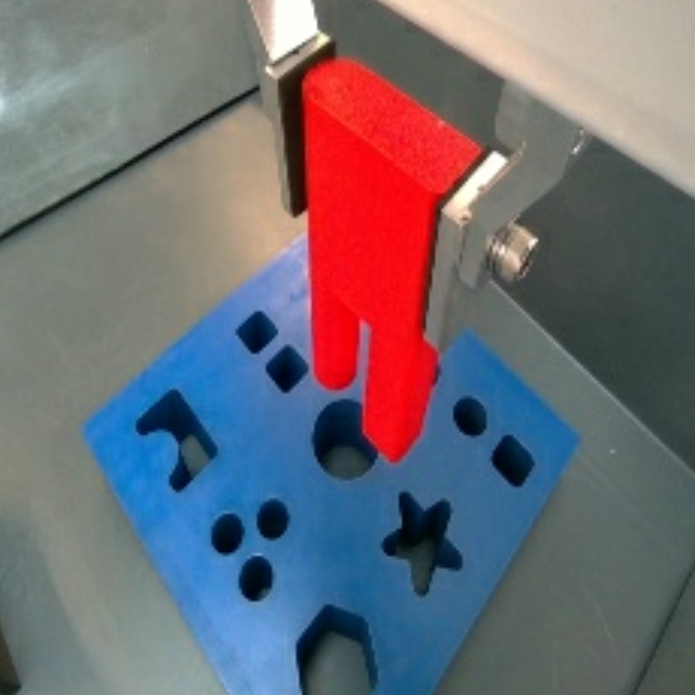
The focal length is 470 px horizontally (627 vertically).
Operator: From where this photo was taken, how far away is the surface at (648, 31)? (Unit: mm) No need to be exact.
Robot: Depth: 61 millimeters.
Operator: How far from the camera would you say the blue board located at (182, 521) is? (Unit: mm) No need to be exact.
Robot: 270 millimeters from the camera.
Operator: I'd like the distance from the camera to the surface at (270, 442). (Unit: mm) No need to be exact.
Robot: Roughly 294 millimeters from the viewpoint.
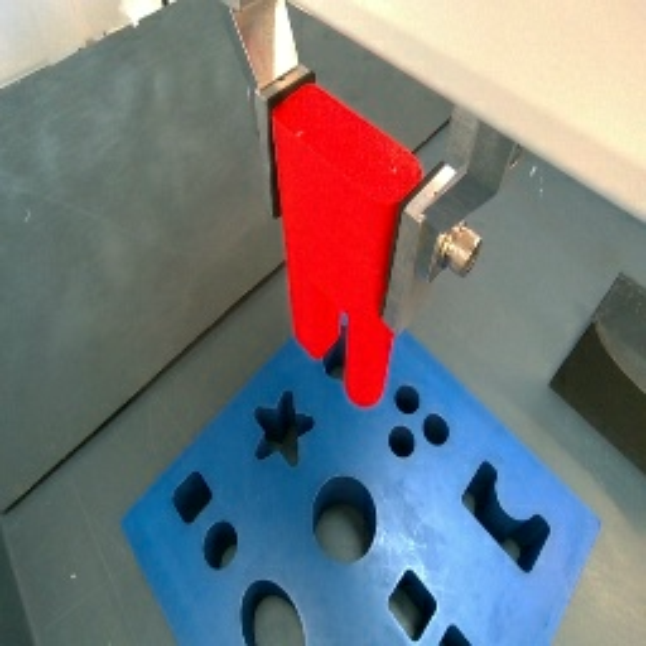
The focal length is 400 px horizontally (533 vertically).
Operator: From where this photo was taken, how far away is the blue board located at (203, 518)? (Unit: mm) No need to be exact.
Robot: Depth: 263 millimeters.
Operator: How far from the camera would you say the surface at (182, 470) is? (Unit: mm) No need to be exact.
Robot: 279 millimeters from the camera.
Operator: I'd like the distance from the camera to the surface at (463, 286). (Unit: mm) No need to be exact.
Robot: Roughly 407 millimeters from the viewpoint.
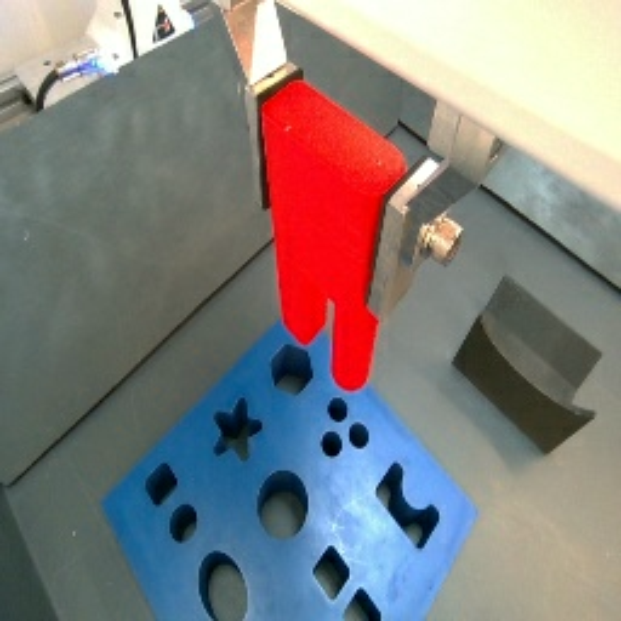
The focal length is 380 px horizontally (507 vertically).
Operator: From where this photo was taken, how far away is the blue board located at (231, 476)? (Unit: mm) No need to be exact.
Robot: Depth: 327 millimeters.
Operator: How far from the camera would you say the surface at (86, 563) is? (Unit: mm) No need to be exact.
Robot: 336 millimeters from the camera.
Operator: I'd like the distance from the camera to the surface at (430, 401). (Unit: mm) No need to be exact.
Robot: Roughly 420 millimeters from the viewpoint.
